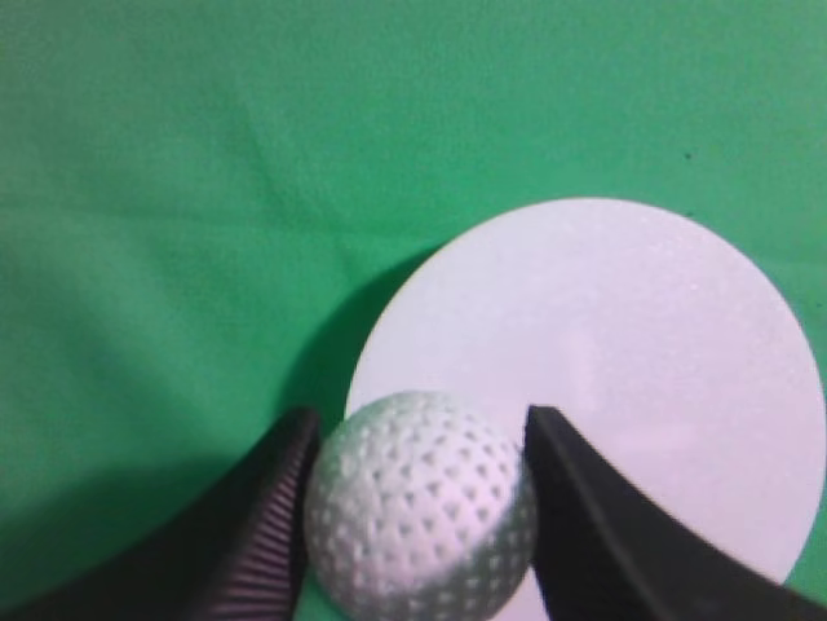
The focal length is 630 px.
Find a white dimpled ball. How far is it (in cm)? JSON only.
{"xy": [420, 502], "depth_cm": 9.6}
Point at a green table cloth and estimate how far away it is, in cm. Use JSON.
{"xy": [195, 194], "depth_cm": 18.6}
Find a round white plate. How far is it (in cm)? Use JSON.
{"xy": [620, 351], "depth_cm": 16.5}
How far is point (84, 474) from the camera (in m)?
0.183
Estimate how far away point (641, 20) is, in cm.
17.8
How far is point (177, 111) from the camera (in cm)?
18.8
